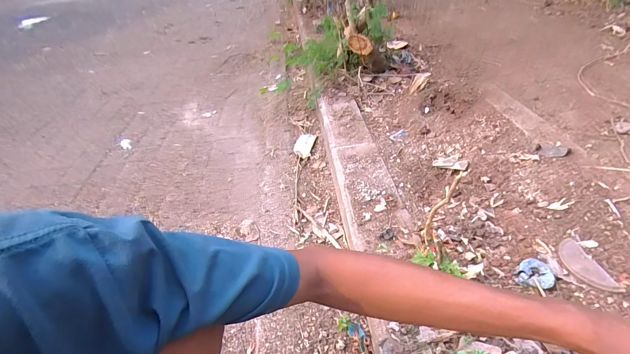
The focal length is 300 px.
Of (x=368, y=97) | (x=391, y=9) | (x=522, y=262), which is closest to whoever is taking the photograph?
(x=522, y=262)

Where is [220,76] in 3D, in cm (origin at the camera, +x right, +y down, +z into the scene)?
(-64.8, -69.1, 202.5)

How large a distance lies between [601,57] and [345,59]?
3.713ft

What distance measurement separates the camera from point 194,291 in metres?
0.231

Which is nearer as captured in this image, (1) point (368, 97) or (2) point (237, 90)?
(1) point (368, 97)

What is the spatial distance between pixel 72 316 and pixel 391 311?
26.4cm

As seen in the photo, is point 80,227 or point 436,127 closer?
point 80,227

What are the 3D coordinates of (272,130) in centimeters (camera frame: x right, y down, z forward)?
(-19.2, -21.1, 133.1)

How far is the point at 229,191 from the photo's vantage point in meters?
1.038

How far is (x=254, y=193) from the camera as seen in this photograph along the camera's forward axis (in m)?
1.023

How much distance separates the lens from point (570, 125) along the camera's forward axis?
0.973 m

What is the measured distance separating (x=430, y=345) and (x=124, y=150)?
1.378 metres

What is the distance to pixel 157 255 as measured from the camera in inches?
8.84

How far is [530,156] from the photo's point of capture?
33.83 inches

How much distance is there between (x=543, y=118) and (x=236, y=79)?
162.2 centimetres

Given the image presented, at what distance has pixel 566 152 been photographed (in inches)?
34.02

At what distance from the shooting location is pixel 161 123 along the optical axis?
152.1 cm

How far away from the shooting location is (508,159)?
2.832 ft

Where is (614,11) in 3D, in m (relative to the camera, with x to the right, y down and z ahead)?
(1.808, -1.001, 1.787)

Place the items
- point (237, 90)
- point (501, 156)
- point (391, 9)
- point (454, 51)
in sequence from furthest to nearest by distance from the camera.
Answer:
point (391, 9)
point (237, 90)
point (454, 51)
point (501, 156)

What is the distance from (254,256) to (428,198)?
623mm

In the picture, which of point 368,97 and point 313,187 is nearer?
point 313,187

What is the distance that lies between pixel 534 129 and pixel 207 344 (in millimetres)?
1125
